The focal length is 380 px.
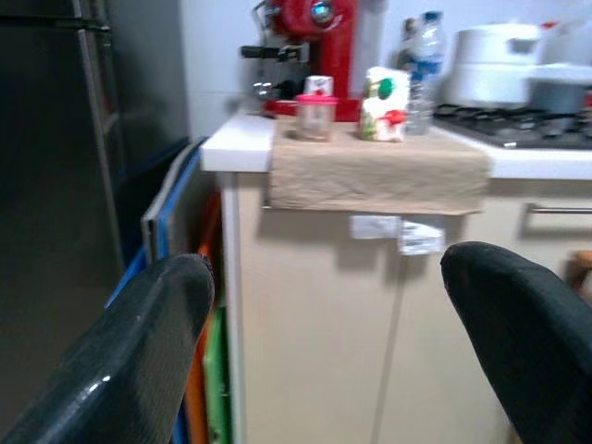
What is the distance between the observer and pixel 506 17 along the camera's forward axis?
93.1cm

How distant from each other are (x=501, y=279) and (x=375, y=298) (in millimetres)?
584

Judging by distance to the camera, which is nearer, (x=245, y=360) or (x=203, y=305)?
(x=203, y=305)

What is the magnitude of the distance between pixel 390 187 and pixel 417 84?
0.24 meters

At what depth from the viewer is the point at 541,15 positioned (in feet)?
3.07

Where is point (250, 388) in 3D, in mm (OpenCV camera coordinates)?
(-95, 316, 713)

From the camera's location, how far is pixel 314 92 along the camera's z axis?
0.66 meters

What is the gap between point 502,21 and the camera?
934 millimetres

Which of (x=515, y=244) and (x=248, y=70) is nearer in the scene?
(x=515, y=244)

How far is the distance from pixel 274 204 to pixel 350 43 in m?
0.44

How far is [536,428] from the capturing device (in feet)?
0.23

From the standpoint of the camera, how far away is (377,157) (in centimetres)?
53.1

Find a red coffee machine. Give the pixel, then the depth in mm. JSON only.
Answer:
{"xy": [314, 42], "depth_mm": 800}

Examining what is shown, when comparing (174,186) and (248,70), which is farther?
(248,70)

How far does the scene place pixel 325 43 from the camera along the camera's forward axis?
773mm

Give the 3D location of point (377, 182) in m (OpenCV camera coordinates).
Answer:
(0.112, -0.057, 0.539)

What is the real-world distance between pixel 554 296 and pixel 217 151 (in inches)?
19.60

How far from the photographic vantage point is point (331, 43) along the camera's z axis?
76.9cm
